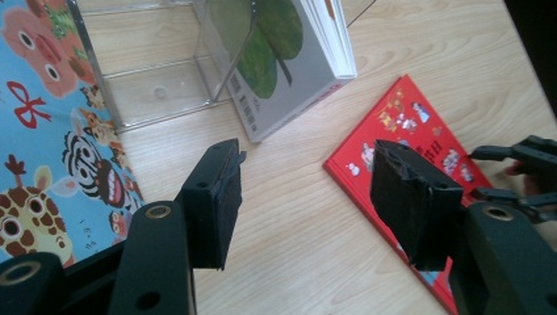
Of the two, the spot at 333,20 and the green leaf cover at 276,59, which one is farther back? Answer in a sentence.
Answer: Of the pair the spot at 333,20 and the green leaf cover at 276,59, the one farther out is the green leaf cover at 276,59.
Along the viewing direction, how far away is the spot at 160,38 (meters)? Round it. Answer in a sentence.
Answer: Relative to the camera, the spot at 160,38 sits at a depth of 0.25 m.
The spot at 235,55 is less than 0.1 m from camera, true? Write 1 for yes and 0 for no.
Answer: 0
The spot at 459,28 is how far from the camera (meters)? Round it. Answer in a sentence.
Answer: From the lens, the spot at 459,28 is about 0.44 m away.
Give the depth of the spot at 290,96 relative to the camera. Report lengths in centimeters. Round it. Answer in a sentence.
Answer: From the viewpoint of this photo, the spot at 290,96 is 18 cm away.
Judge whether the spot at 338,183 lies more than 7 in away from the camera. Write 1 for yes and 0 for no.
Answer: 1
